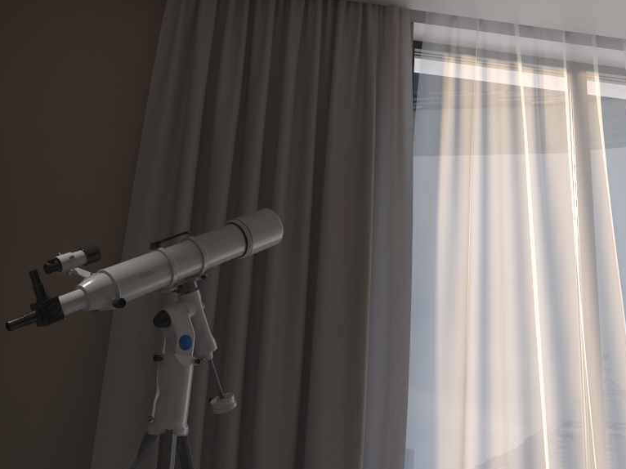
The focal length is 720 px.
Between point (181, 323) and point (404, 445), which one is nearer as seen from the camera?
point (181, 323)

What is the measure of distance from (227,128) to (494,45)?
3.98 ft

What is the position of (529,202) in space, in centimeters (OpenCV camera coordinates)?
(86, -13, 280)

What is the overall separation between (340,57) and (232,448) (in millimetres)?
1536

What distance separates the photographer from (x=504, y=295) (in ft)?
8.98

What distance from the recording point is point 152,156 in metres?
2.71

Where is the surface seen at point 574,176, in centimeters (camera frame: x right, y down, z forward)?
(110, -24, 296)

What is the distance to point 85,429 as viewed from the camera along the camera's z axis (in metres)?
2.54

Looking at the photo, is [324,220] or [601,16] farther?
[601,16]

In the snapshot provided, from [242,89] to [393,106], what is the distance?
23.9 inches

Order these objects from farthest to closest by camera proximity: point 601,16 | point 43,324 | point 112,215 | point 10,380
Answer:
point 601,16 → point 112,215 → point 10,380 → point 43,324

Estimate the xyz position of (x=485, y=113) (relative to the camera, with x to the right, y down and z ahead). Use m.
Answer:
(0.72, -0.51, 2.95)

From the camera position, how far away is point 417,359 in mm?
2648

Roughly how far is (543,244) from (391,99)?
2.79 feet

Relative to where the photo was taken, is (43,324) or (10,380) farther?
(10,380)

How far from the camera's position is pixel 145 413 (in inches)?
96.2

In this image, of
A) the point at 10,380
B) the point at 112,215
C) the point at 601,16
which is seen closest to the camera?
the point at 10,380

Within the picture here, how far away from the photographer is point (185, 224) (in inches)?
102

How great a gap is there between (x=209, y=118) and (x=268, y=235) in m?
0.88

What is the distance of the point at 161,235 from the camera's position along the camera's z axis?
2.66m

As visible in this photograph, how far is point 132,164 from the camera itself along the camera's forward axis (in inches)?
110

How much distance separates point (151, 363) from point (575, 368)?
5.02ft

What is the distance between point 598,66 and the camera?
3100 mm
